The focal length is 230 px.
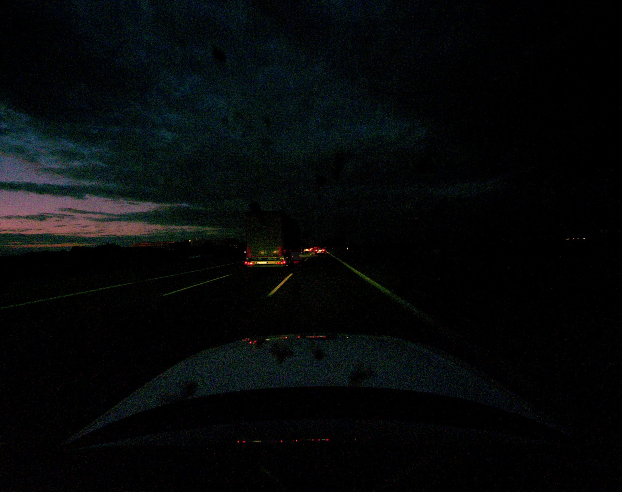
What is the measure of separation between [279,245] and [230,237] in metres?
3.00

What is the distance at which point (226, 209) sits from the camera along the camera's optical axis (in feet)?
45.4

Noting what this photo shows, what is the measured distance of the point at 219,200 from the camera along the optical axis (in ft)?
44.3

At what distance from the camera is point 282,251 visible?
48.0 feet

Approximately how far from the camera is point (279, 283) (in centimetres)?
994

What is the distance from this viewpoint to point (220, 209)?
13.6m

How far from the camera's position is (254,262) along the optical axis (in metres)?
15.1

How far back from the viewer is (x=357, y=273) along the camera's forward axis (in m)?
13.0

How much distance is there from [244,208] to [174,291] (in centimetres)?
670

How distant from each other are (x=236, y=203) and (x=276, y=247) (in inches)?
137

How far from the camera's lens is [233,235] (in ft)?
45.7

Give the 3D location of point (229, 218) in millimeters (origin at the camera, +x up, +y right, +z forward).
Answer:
(1540, -5077, 13792)

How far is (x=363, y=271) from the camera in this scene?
14.2 meters

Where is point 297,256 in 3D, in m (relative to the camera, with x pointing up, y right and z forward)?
(-1.26, -1.95, 24.96)

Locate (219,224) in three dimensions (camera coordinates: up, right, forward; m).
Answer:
(1.20, -5.71, 13.82)
